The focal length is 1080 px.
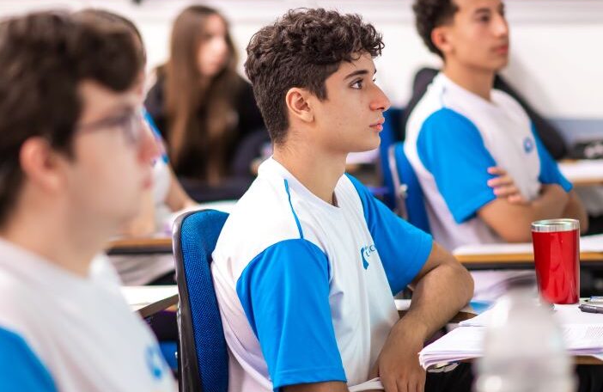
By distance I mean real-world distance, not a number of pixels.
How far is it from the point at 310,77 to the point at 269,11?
144 inches

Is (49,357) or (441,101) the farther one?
(441,101)

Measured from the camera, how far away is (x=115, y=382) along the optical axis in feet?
3.56

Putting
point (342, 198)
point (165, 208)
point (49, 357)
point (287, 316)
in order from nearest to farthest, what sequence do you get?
point (49, 357)
point (287, 316)
point (342, 198)
point (165, 208)

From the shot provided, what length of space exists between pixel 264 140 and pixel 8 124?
14.1ft

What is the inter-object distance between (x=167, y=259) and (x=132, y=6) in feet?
8.09

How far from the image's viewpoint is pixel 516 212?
119 inches

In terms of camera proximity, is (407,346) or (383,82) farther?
(383,82)

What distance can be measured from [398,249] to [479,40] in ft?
4.23

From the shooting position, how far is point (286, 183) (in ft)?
6.57

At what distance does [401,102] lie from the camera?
17.9 ft

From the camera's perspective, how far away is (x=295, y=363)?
1746 mm

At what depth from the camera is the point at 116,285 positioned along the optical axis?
1274 millimetres

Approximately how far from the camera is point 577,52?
5.17 m

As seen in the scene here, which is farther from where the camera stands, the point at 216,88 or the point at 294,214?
the point at 216,88

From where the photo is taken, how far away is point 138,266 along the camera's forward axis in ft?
12.0

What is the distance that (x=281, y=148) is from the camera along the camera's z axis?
2106mm

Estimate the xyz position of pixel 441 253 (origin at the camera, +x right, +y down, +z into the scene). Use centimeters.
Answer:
(30, 12, 234)

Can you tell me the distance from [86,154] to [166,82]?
4.29m

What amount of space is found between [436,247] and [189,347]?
2.12 ft

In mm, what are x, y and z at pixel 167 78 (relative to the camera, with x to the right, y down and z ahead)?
(-659, -579, 5331)

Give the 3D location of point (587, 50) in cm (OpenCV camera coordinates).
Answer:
(136, -69, 516)

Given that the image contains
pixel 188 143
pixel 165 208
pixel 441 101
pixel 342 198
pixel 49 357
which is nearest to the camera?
pixel 49 357
